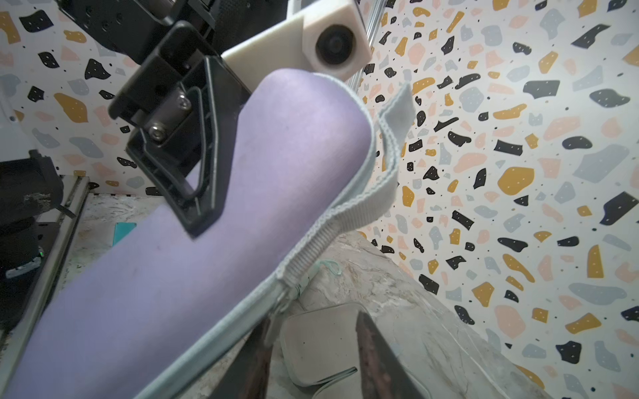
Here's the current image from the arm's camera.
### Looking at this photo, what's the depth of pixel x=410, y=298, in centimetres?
It's roughly 54.8 centimetres from the lens.

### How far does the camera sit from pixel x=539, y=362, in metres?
0.458 metres or so.

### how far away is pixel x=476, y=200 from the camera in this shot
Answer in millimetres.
About 561 millimetres from the camera.

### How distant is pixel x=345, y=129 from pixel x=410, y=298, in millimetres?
It's about 575 millimetres.

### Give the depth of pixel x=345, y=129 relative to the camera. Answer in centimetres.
Depth: 8.2 centimetres.

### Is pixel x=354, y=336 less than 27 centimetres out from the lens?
No

